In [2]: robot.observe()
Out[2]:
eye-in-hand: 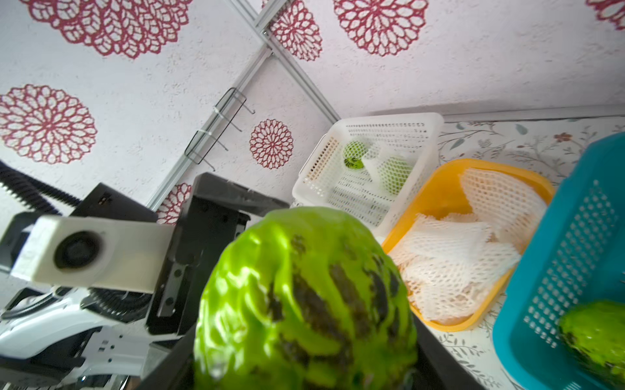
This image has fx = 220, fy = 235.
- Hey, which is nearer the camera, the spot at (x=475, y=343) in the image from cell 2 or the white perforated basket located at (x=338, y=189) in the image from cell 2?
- The spot at (x=475, y=343) in the image from cell 2.
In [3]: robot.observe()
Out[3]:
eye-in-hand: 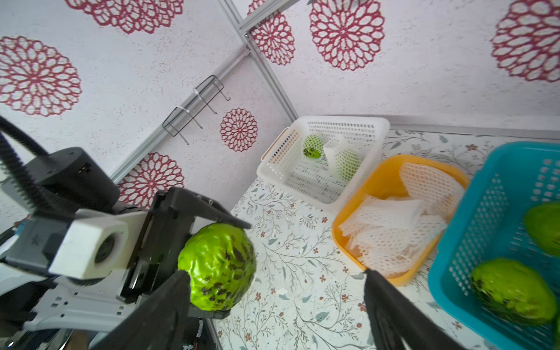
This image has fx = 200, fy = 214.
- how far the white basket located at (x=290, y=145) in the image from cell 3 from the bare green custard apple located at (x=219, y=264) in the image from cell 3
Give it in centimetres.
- 59.8 centimeters.
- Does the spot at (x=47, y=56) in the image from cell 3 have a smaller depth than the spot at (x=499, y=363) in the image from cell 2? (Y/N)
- N.
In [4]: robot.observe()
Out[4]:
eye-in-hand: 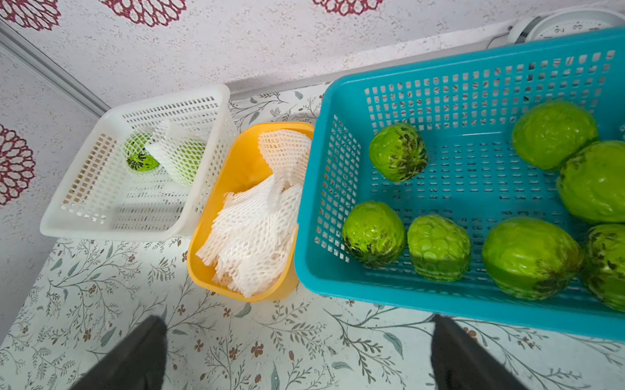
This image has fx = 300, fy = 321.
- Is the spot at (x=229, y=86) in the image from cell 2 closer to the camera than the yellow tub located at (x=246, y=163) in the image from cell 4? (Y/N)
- N.
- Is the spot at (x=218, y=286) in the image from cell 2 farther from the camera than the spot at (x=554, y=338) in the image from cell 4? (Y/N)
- N.
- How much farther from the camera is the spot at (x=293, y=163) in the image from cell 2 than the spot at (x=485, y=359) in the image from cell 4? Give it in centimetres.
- 79.3 centimeters.
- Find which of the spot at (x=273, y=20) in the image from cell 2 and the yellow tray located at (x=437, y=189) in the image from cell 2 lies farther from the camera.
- The spot at (x=273, y=20) in the image from cell 2.
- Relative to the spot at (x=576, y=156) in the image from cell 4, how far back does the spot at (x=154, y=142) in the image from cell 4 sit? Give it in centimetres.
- 19.6 centimeters.
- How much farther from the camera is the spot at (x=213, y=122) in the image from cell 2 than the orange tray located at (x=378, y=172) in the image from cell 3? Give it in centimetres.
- 22.0 centimeters.
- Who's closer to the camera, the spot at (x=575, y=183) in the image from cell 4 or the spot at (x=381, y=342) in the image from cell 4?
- The spot at (x=575, y=183) in the image from cell 4.
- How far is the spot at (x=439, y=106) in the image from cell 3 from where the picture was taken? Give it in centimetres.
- 49.8 centimeters.
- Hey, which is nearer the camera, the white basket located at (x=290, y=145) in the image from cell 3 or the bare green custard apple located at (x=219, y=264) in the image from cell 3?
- The bare green custard apple.
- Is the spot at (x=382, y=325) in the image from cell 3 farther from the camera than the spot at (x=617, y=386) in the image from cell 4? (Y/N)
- N.
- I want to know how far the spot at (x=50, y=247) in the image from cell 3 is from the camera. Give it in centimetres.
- 12.8 centimeters.
